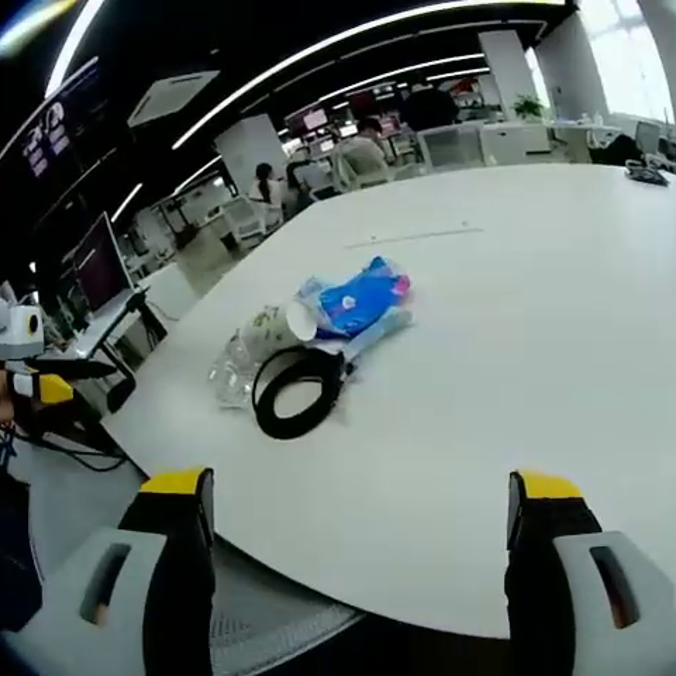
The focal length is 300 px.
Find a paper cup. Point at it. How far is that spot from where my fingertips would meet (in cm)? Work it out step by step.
Where the fingertips would meet: at (382, 464), depth ~ 12.8 cm
Paper cup: at (279, 327), depth ~ 33.1 cm
Forward = object depth - fingertip depth = 33.1 - 12.8 = 20.3 cm
Right of the fingertips ~ -10.0 cm
Down from the fingertips ~ -7.3 cm
Total distance = sqrt(forward**2 + right**2 + down**2) = sqrt(20.3**2 + (-10.0)**2 + (-7.3)**2) = 23.8 cm
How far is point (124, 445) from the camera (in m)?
0.385
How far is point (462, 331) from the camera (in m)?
0.319
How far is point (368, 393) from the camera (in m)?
0.301
